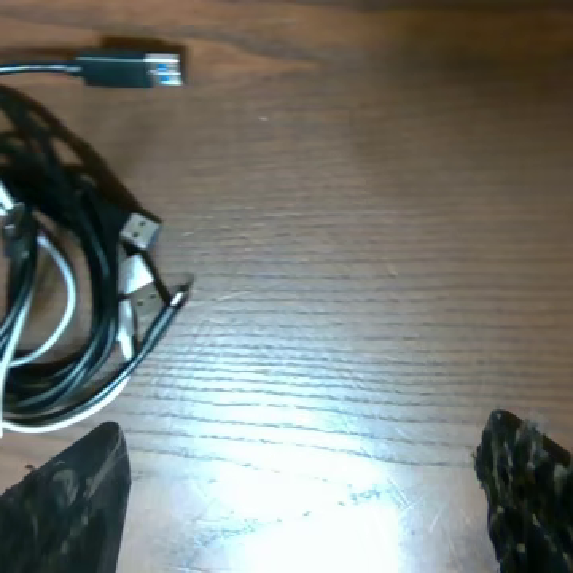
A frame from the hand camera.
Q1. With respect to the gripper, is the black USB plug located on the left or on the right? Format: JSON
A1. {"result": "left"}

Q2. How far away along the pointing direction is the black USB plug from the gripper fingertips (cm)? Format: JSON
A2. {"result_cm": 15.2}

